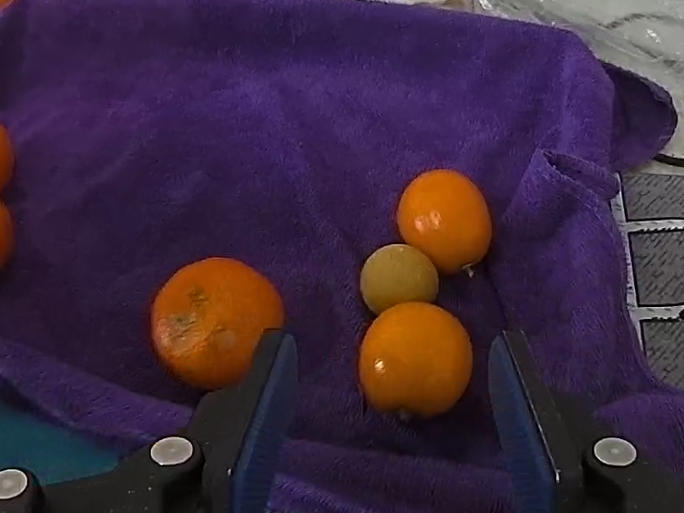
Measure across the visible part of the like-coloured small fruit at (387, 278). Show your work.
Real size ~ 2.4 cm
Opposite edges: (360, 285), (435, 267)
Size in pixels = sqrt((435 - 360)**2 + (285 - 267)**2) = 77 px
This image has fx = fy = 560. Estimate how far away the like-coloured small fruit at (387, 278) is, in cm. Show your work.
Distance from the camera = focal length * real size / size in pixels = 560 * 2.4 / 77 = 17.5 cm
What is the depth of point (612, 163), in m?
0.233
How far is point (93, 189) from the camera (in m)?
0.219
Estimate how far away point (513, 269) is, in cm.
18.9
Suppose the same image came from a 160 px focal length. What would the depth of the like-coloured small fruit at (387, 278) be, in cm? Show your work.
Distance from the camera = focal length * real size / size in pixels = 160 * 2.4 / 77 = 5.0 cm
